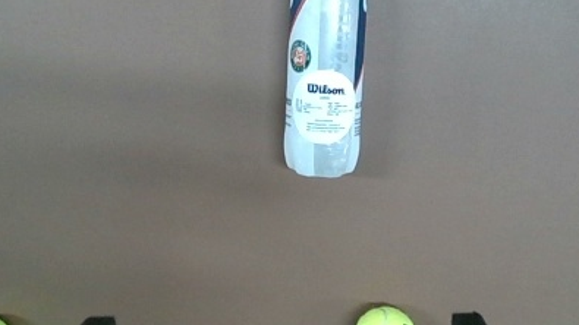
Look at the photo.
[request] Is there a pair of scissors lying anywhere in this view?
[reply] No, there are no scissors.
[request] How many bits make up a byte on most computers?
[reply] Eight bits
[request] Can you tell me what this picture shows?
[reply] A clear Wilson tennis ball can lies on a plain brownish surface, with a yellow-green tennis ball partly visible at the bottom edge and a bit of something similar in the lower left corner.
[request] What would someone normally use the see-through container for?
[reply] Storing tennis balls
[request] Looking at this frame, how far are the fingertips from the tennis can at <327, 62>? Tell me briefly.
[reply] Around 37 cm to the tennis can at <327, 62>.
